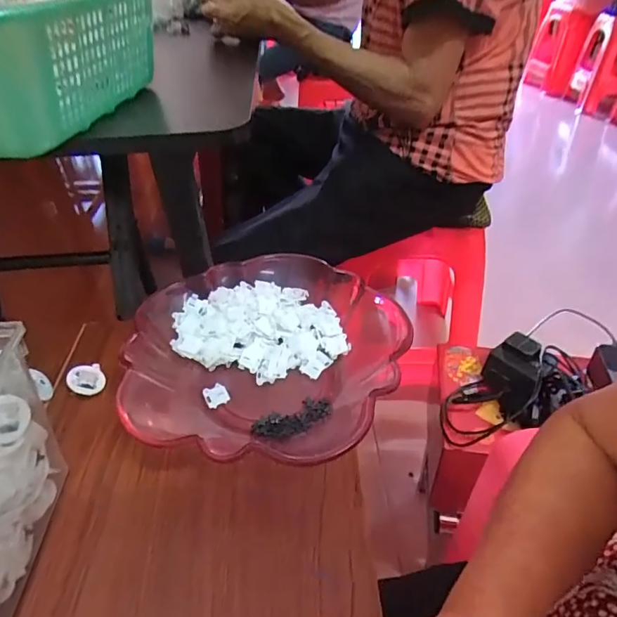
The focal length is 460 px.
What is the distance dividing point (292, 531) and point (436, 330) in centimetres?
116.7

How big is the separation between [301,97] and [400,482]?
188.6 cm

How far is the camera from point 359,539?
1.101 feet

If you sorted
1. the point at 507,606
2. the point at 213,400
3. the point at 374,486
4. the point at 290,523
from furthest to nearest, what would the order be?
the point at 374,486
the point at 213,400
the point at 290,523
the point at 507,606

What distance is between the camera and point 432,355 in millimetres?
963

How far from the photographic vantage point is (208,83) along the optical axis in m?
0.892

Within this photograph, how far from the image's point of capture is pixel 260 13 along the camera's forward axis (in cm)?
70.4

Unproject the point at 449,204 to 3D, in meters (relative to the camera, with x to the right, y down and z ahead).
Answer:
(0.226, -0.167, 0.745)

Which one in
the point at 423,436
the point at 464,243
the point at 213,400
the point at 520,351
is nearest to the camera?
the point at 213,400

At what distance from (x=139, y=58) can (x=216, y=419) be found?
1.252 feet

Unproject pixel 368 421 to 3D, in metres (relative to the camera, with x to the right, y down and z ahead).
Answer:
(0.045, 0.084, 0.347)

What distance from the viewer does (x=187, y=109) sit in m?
1.023

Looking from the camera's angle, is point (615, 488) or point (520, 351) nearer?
point (615, 488)

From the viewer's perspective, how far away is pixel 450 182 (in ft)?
2.319

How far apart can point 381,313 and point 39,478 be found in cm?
31.2

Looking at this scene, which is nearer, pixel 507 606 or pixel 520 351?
pixel 507 606

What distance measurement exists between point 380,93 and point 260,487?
56.5 centimetres

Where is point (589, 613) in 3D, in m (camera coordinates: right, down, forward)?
(0.179, 0.194, 0.295)

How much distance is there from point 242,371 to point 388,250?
0.431m

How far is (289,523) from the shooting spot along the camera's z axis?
350 mm

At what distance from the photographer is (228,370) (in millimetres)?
454

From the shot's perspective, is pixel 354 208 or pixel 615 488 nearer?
pixel 615 488

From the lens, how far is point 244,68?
78.9 centimetres
